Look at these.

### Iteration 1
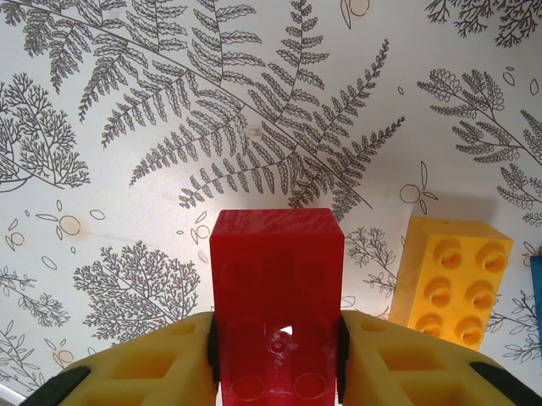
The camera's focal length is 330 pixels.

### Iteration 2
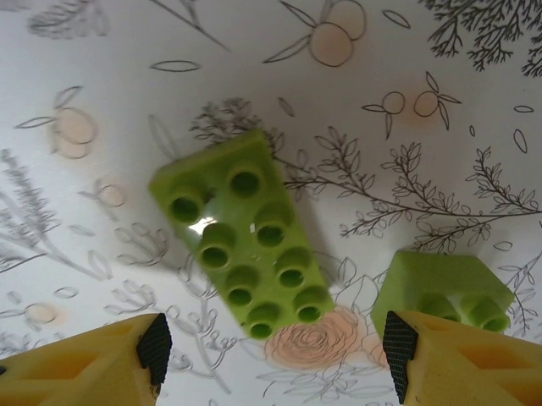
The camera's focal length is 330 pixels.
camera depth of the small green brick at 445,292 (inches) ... 3.8
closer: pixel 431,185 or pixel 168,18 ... pixel 168,18
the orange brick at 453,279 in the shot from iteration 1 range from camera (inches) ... 4.9
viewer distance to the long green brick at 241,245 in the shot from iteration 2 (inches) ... 3.6
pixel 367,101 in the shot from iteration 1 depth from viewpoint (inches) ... 4.9
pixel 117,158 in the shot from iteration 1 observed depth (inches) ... 5.2
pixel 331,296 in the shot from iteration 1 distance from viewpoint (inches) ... 3.3
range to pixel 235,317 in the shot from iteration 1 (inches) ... 3.3
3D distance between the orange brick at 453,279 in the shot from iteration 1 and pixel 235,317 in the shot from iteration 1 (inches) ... 3.4
